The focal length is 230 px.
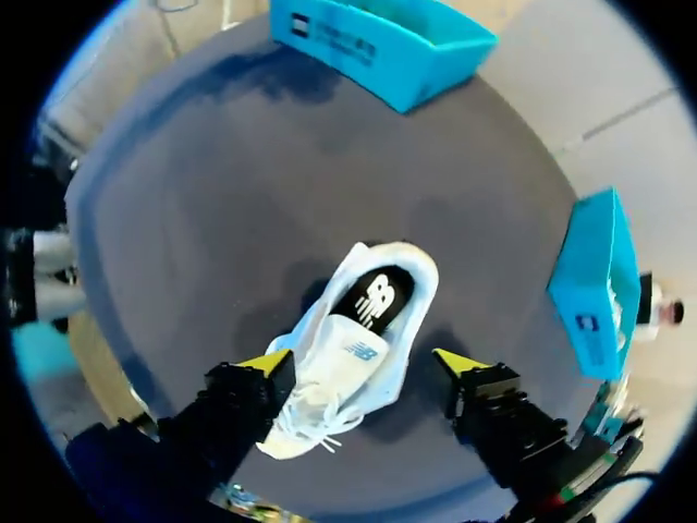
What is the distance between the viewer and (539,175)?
0.364 m

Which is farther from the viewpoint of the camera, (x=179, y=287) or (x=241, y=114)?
(x=241, y=114)

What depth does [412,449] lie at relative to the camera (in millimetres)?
270

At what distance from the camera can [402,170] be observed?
297 mm

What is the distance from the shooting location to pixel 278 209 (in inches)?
10.35

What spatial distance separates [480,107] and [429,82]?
184mm

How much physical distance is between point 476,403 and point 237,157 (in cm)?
35.1

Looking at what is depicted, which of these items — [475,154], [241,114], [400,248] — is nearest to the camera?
[400,248]

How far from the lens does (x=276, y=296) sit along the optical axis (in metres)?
0.255

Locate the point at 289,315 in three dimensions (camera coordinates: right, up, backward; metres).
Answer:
(-0.088, -0.056, -0.257)

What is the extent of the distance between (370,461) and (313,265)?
305mm

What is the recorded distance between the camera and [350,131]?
0.288 m

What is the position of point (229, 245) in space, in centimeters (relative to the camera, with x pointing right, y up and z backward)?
(-16.7, 2.8, -24.8)

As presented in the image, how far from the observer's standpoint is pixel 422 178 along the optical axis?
0.989 ft

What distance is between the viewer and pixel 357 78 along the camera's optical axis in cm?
28.7

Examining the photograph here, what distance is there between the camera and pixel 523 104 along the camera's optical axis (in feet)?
1.161

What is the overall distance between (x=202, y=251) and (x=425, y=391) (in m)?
0.354

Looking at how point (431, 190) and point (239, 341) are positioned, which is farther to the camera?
point (431, 190)

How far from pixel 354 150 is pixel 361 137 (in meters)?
0.026

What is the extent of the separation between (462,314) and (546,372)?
0.953ft

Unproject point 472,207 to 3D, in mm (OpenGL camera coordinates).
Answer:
(164, 92, -314)

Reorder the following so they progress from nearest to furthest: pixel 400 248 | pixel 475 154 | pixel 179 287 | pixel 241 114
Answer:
1. pixel 400 248
2. pixel 179 287
3. pixel 241 114
4. pixel 475 154

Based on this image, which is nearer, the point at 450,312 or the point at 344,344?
the point at 344,344
